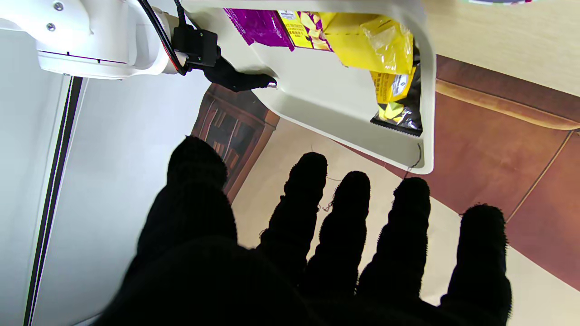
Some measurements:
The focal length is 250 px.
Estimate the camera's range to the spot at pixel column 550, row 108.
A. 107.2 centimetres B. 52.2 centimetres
B

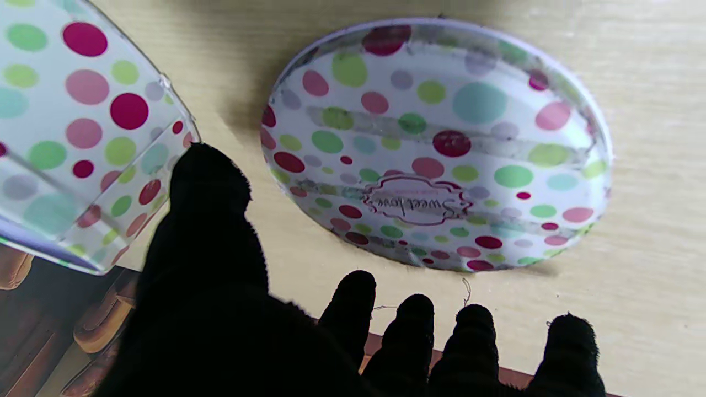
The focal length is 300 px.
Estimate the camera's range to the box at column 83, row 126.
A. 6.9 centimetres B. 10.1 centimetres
B

